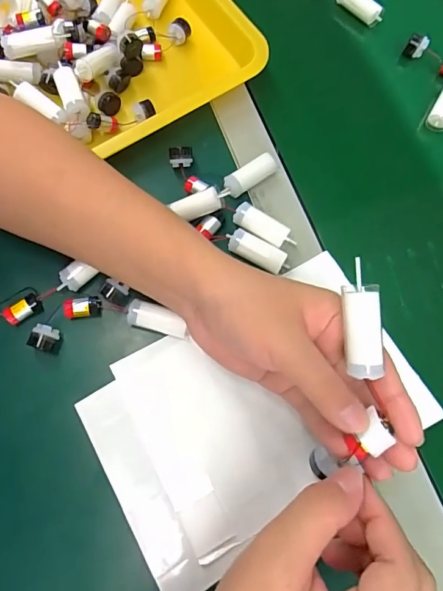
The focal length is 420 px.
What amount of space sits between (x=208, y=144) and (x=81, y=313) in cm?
19.8

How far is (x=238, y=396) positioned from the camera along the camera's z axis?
1.137 ft

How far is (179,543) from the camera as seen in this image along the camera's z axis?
1.050 ft

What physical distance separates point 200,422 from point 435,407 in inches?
6.99

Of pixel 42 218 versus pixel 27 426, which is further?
pixel 27 426

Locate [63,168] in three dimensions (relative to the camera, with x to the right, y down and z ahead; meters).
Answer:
(-0.102, -0.081, 0.257)

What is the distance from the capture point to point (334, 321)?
26.9 centimetres

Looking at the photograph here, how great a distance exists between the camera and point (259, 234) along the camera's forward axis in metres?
0.359

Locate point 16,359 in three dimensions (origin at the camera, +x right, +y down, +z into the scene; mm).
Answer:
(-166, 50, 341)

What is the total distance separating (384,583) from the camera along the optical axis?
219 mm

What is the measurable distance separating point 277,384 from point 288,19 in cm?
45.4

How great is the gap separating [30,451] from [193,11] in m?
0.445

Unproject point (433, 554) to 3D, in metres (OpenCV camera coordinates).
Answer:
(0.153, 0.185, 0.348)

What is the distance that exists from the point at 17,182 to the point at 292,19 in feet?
1.392

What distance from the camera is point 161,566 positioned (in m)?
0.315

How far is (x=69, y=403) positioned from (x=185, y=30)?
1.232 feet

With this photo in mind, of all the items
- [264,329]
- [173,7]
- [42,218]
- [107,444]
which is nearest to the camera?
[264,329]

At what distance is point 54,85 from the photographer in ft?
1.240

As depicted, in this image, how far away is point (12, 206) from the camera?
0.278 metres

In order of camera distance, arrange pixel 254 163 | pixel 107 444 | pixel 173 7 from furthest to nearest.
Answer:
1. pixel 173 7
2. pixel 254 163
3. pixel 107 444

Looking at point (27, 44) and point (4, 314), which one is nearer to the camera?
point (4, 314)

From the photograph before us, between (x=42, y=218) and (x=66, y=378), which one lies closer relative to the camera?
(x=42, y=218)

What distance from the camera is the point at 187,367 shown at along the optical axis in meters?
0.347
